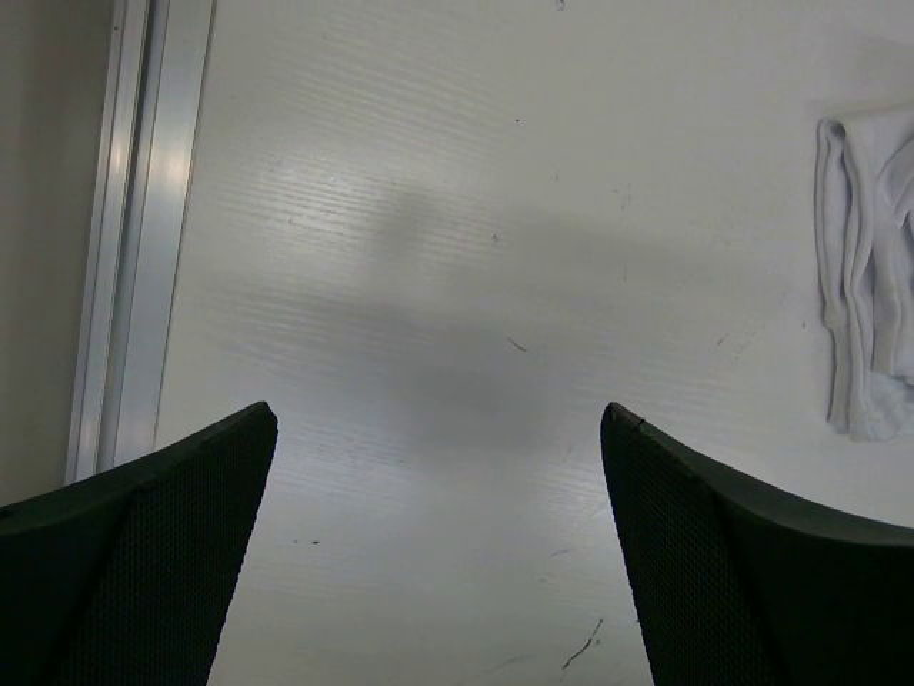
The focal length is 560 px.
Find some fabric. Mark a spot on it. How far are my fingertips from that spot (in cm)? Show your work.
Where the fingertips would meet: at (434, 411), depth ≈ 14.9 cm
Fabric: at (864, 167), depth ≈ 29.8 cm
Ahead = object depth − fingertip depth = 29.8 − 14.9 = 14.9 cm
Right of the fingertips ≈ 22.5 cm
Down from the fingertips ≈ -11.4 cm
Straight-line distance = √(ahead² + right² + down²) = √(14.9² + 22.5² + (-11.4)²) = 29.3 cm
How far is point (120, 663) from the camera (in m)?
0.082
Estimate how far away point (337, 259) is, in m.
0.279
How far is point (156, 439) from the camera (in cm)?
28.7
